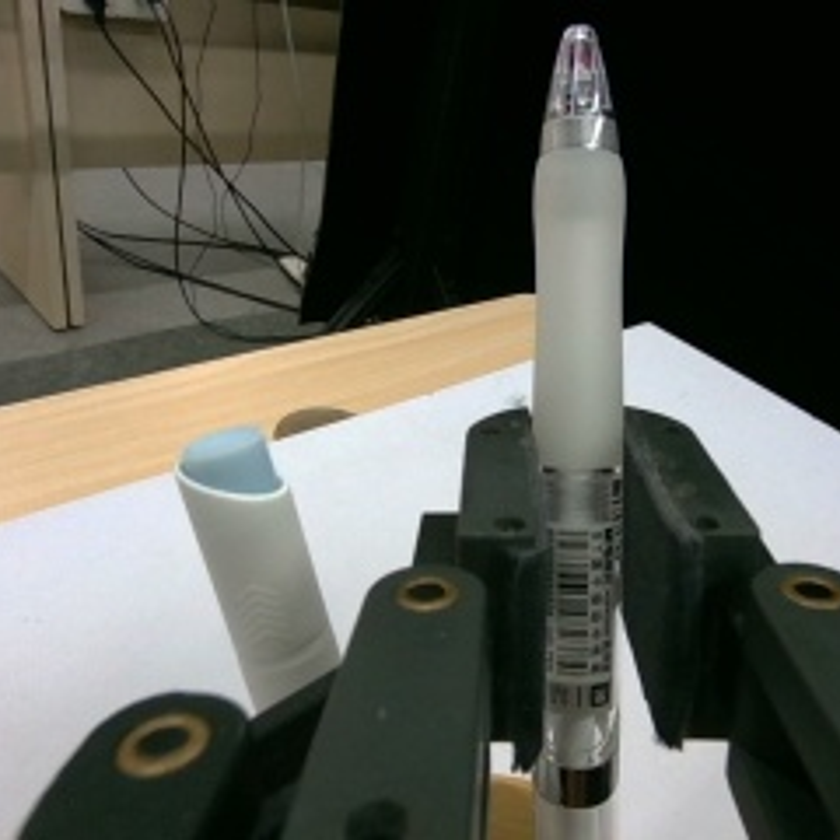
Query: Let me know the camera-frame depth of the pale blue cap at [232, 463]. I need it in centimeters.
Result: Roughly 9.3 cm from the viewpoint.
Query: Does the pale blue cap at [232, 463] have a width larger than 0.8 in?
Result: No.
